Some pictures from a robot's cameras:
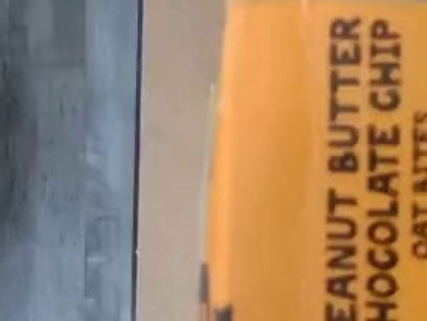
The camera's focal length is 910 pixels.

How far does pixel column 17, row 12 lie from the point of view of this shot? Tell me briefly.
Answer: Somewhere near 39.0 inches.
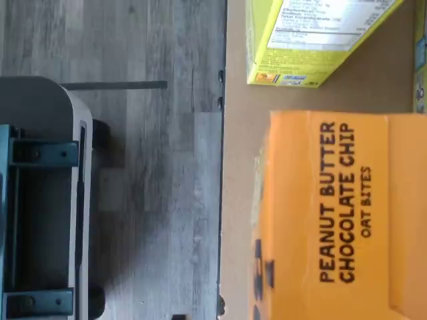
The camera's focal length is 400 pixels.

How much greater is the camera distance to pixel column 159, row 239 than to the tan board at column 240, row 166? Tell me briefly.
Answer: Close to 27.9 inches.
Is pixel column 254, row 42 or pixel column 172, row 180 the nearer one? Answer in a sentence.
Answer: Pixel column 254, row 42 is nearer.
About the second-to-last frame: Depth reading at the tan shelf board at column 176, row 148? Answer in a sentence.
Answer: The camera is 11.0 inches from the tan shelf board at column 176, row 148.
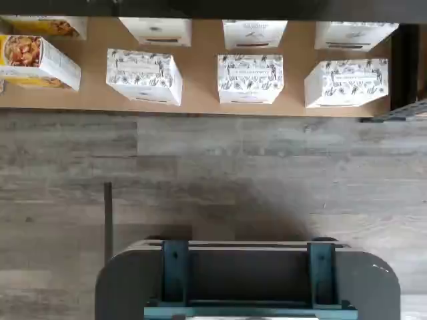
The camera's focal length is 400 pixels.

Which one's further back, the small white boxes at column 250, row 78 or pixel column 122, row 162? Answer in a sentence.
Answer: I'd go with pixel column 122, row 162.
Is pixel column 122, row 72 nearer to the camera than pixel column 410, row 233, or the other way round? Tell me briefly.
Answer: pixel column 122, row 72
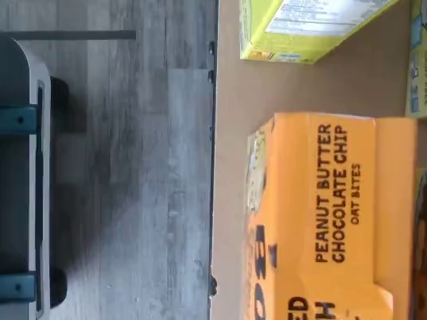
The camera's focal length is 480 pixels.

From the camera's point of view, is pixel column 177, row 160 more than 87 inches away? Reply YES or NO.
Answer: NO
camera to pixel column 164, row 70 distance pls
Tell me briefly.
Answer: 40.5 inches from the camera.
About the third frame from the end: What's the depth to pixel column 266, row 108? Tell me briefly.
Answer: 10.7 inches from the camera.
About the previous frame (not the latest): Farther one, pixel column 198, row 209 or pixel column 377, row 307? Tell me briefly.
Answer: Probably pixel column 198, row 209.
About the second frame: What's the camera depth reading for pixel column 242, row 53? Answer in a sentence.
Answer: I'd estimate 10.9 inches.
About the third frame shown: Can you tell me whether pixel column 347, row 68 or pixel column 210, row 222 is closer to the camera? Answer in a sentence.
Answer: Pixel column 347, row 68 is nearer the lens.
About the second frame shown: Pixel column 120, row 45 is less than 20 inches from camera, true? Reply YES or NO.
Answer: NO
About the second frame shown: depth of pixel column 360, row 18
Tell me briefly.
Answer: About 6.6 inches.
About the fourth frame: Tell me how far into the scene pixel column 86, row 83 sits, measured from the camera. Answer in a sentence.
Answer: It's 40.8 inches away.
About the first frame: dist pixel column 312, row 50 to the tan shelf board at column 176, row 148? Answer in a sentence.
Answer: I get 5.9 inches.
